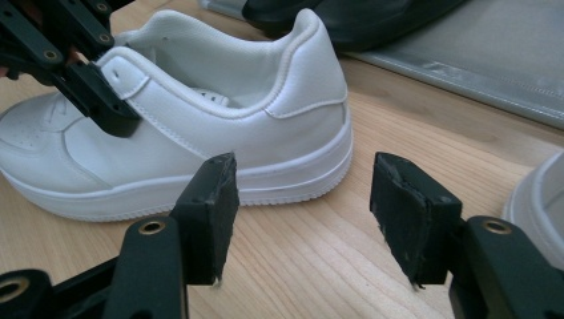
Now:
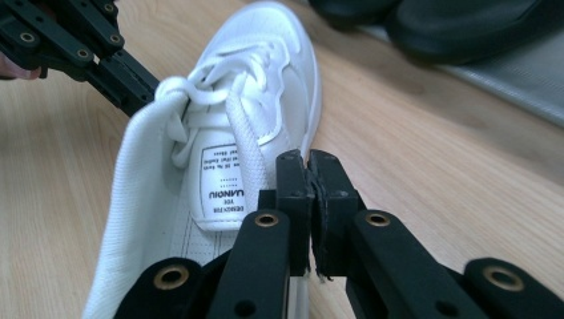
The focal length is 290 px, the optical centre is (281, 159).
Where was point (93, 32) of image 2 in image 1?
moved
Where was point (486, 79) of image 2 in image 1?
[386, 59]
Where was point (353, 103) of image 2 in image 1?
hidden
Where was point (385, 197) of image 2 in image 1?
hidden
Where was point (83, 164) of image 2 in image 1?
hidden
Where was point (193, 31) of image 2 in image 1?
hidden
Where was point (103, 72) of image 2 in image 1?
moved
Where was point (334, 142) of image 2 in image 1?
hidden
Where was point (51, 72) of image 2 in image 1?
[8, 97]
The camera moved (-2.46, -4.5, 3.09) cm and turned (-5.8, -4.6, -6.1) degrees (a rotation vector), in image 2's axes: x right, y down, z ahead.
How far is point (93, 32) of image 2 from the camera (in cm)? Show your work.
Same point in image 1: it moved, so can't triangulate
Depth: about 16.3 cm
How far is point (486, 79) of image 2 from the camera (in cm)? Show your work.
Same point in image 1: (386, 59)
Lens distortion: small
Corrected for the turn = (386, 59) rotated by (5.8, 4.6, 6.1) degrees = (431, 35)
Parallax in x = 431 - 486 = -55 px
Pixels from centre = 431 - 281 = 150 px
Depth = (focal length * move right - pixels from centre * move ahead) / parallax = (290 * (-2.46) - 150 * 3.09) / (-55) = (-713.4 - 463.5) / (-55) = -1176.9 / (-55) = 21.4 cm
